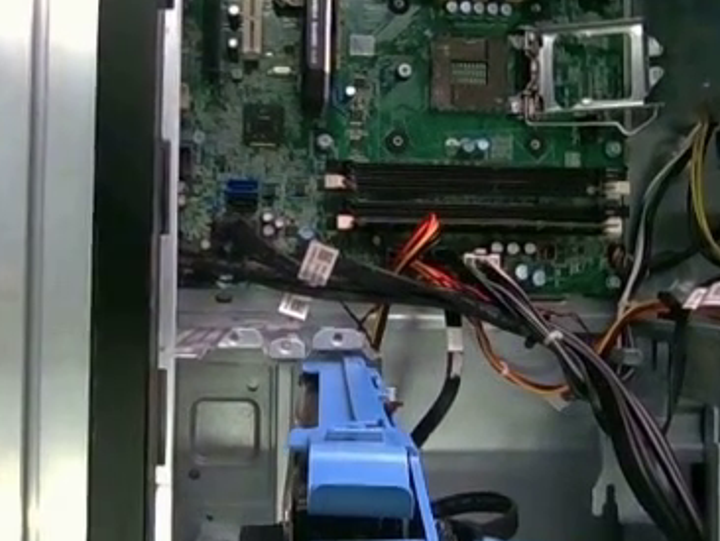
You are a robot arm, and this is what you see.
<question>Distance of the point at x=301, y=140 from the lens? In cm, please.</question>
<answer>Roughly 41.1 centimeters</answer>
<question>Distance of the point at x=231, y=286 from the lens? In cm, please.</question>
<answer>Roughly 41.0 centimeters</answer>
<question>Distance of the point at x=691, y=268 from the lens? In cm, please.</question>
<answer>Roughly 44.1 centimeters</answer>
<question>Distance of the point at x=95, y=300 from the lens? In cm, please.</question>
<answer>Roughly 24.6 centimeters</answer>
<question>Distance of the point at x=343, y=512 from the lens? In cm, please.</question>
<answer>Roughly 12.4 centimeters</answer>
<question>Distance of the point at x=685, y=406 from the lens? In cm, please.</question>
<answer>Roughly 39.9 centimeters</answer>
